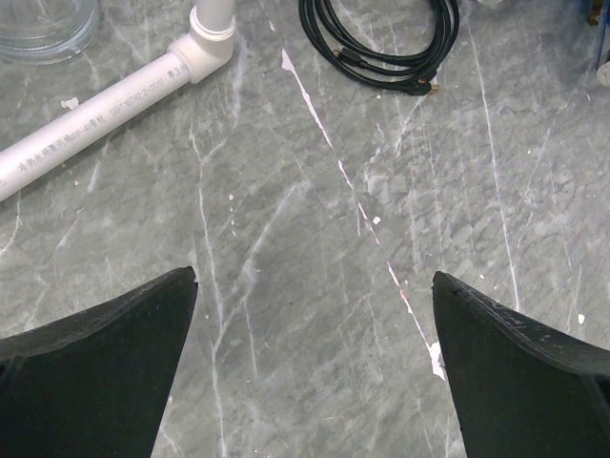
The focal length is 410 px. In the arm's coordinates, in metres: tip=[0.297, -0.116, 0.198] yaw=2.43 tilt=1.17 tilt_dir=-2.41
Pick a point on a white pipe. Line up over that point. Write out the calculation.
White pipe: pixel (200, 52)
Where the gripper would land: (250, 311)
Error right in the picture ≈ -0.056 m
Error up in the picture ≈ 0.191 m
Picture right, in the arm's axes = (cos(yaw), sin(yaw)) = (cos(2.43), sin(2.43)) = (-0.757, 0.653)
Picture up, in the arm's axes = (-sin(yaw), cos(yaw)) = (-0.653, -0.757)
Move = error right × picture right + error up × picture up = -0.056 × (-0.757, 0.653) + 0.191 × (-0.653, -0.757) = (-0.082, -0.181) m
Target = tip + move = (0.297, -0.116) + (-0.082, -0.181) = (0.215, -0.297) m
Length of the move = √((-0.082)² + (-0.181)²) = 0.199 m
Already lined up (within 0.02 m)? 0.199 ≥ 0.02, so no
